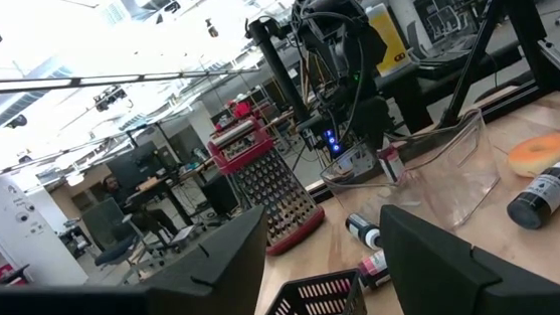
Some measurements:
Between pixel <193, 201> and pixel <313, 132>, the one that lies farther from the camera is pixel <193, 201>.
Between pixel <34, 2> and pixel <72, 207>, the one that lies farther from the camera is pixel <72, 207>.
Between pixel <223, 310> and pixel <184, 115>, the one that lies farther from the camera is pixel <184, 115>.
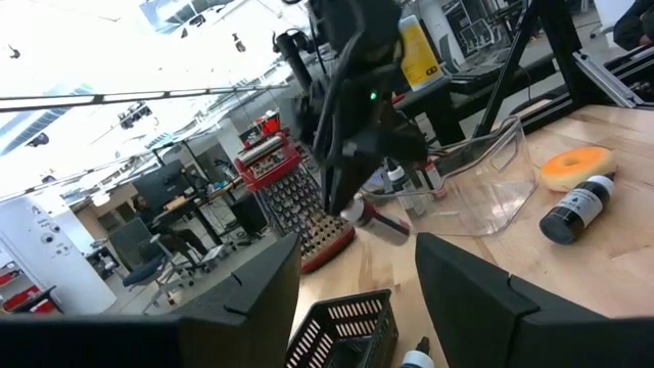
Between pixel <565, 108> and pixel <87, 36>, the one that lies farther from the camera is pixel <87, 36>.
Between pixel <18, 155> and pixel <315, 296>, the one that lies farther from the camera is pixel <18, 155>.
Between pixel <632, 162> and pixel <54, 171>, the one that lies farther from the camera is pixel <54, 171>.
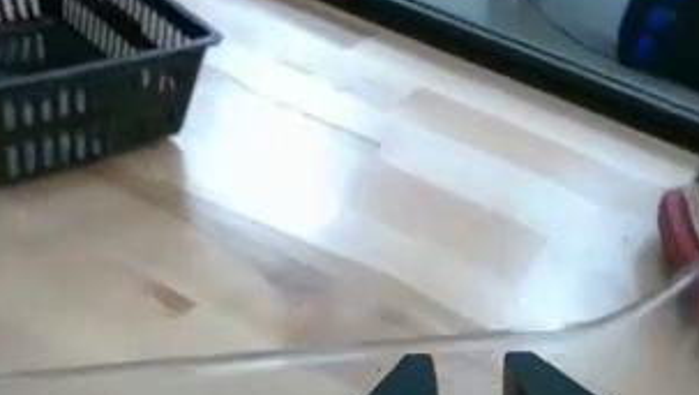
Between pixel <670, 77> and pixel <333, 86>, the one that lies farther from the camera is pixel <670, 77>.
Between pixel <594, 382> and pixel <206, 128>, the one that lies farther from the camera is pixel <206, 128>.
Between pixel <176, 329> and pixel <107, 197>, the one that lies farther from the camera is pixel <107, 197>.
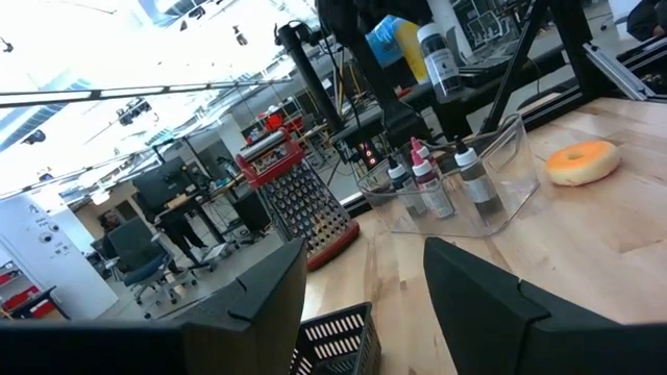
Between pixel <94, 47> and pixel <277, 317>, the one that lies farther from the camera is pixel <94, 47>.
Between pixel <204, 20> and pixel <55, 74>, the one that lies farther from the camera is pixel <204, 20>.
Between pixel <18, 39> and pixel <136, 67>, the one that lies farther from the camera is pixel <136, 67>.
